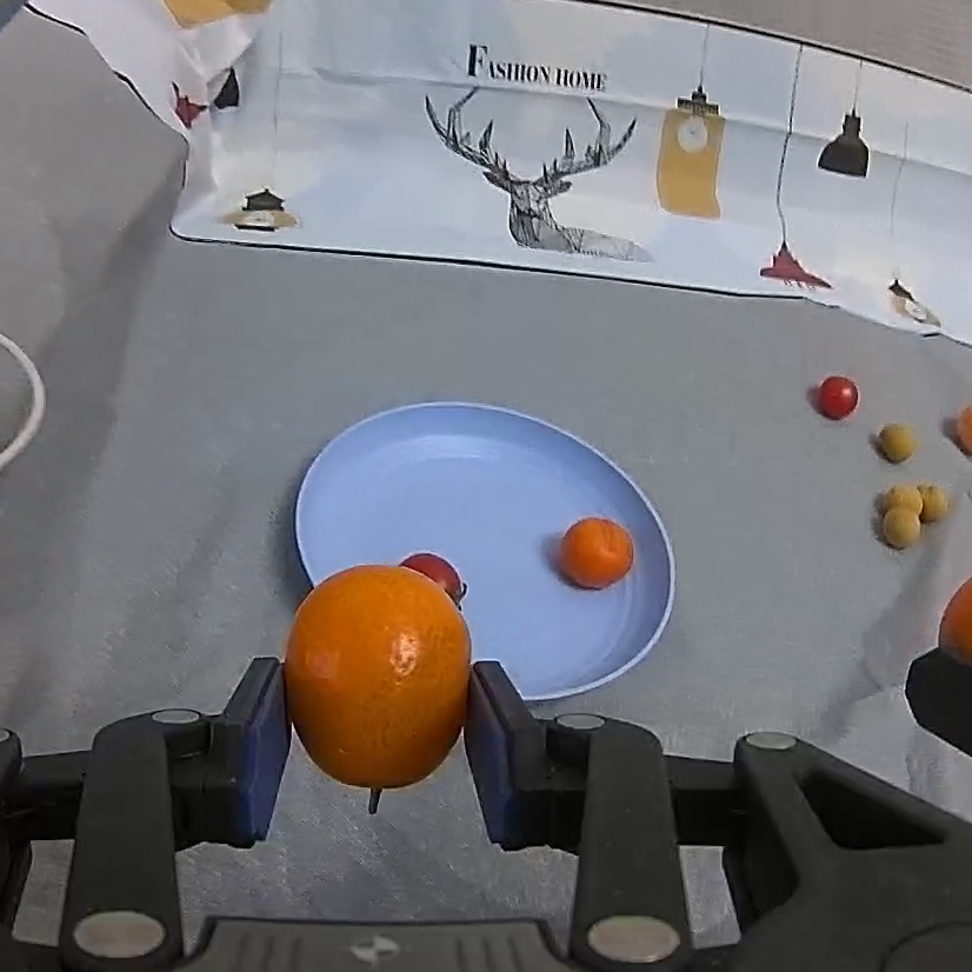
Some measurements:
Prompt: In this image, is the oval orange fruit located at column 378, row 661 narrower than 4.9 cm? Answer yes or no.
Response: Yes

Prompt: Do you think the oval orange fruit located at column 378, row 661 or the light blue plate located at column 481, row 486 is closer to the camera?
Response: The oval orange fruit

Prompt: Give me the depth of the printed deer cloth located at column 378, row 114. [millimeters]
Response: 722 mm

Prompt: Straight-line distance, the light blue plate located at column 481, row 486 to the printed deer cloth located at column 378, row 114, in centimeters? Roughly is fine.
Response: 40 cm

